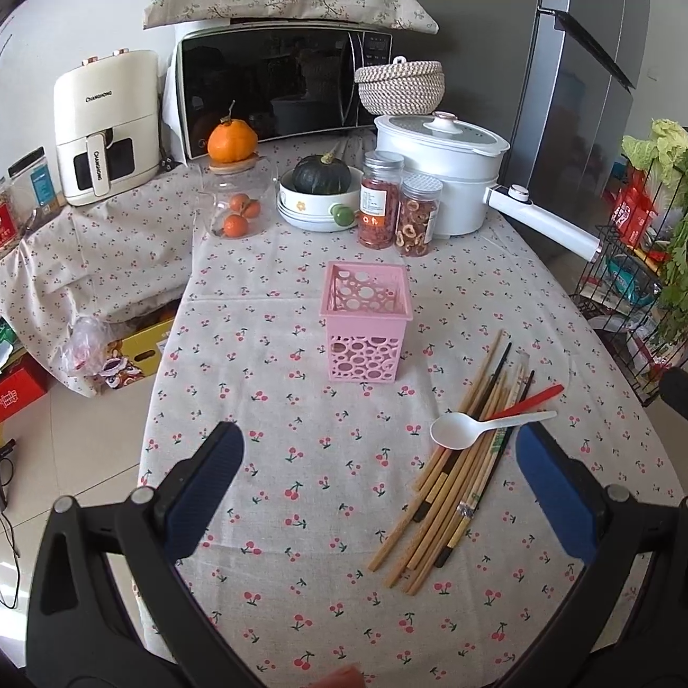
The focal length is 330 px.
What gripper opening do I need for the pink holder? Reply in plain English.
About 69 millimetres across.
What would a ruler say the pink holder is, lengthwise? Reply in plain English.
That's around 120 millimetres.
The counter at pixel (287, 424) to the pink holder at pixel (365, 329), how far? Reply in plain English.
Looks like 119 millimetres.
